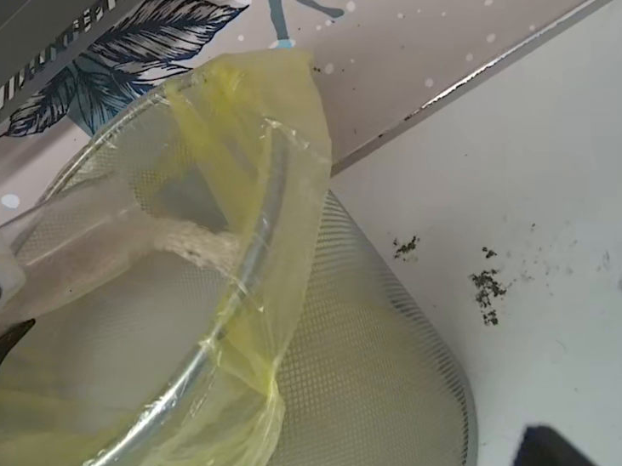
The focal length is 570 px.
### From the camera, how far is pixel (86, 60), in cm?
Looks like 60.4 centimeters.

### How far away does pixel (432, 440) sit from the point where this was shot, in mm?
Its depth is about 411 millimeters.

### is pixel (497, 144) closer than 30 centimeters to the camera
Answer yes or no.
no

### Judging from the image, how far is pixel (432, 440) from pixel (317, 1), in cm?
The distance is about 40.5 centimeters.

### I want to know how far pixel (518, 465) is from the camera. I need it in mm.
I'd say 109 millimeters.

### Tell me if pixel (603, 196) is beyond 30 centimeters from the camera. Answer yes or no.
yes

